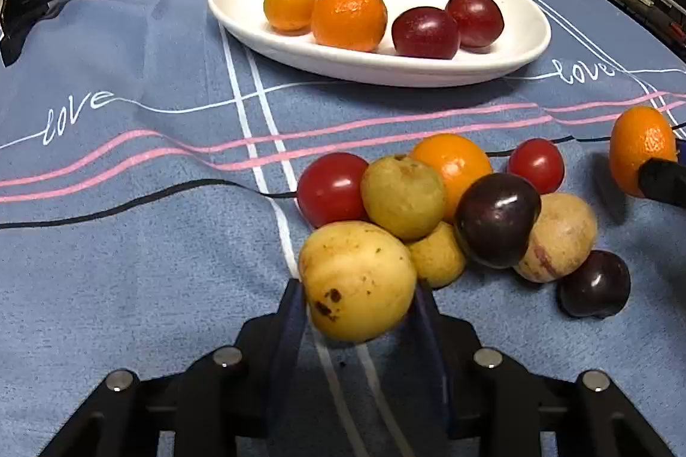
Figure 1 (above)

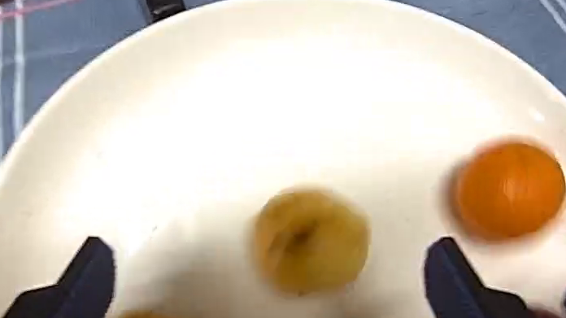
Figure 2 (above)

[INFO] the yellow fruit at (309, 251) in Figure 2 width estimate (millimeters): 39
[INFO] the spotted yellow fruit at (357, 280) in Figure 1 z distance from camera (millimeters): 101
